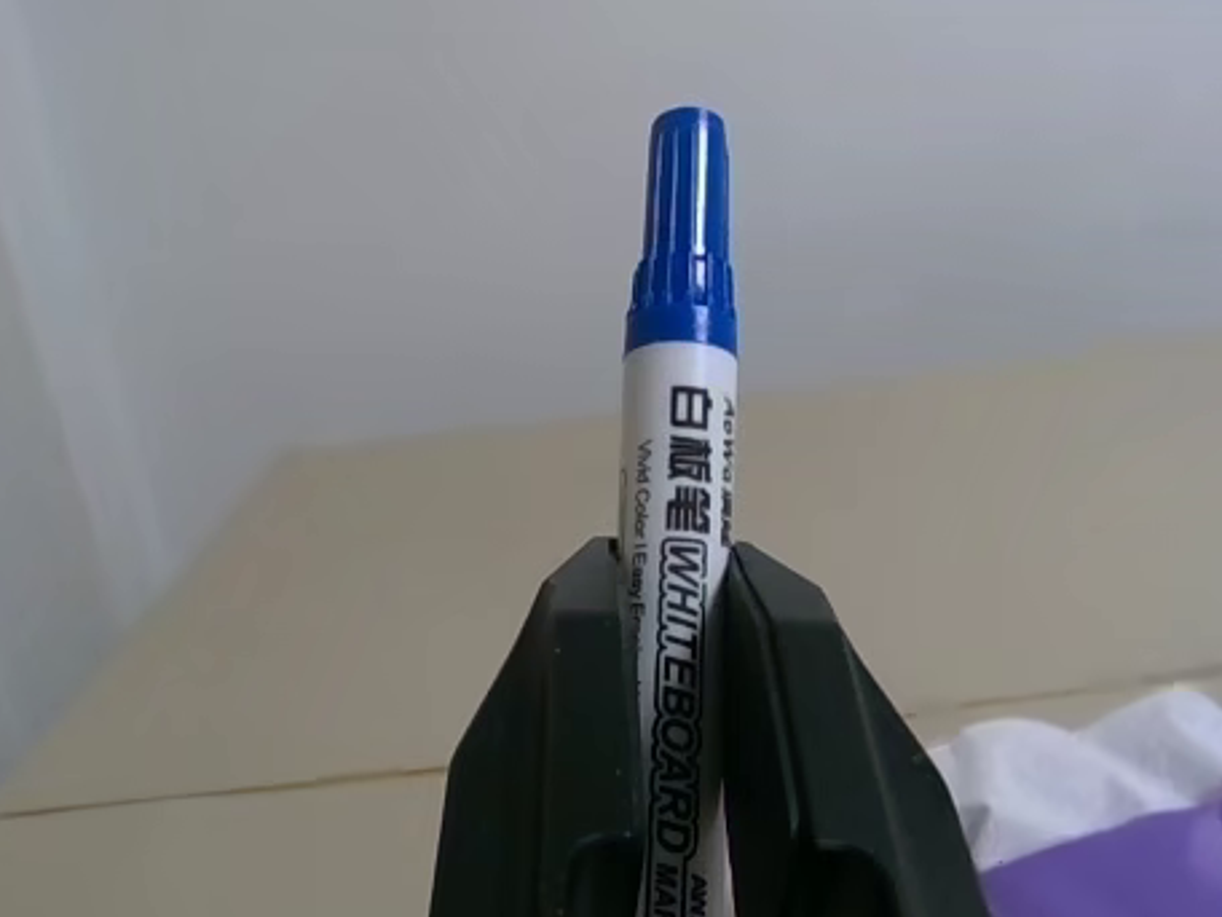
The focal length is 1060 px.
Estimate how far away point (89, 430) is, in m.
0.953
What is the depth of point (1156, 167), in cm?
85.9
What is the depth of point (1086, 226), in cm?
87.7
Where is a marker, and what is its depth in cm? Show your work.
Location: (676, 551)
Endpoints: (622, 564), (727, 564)
Size in the image = 727 - 622 = 105 px
Physical size ≈ 1.2 cm
Depth = focal length × physical size / size in the image = 1060 × 1.2 / 105 = 12.1 cm
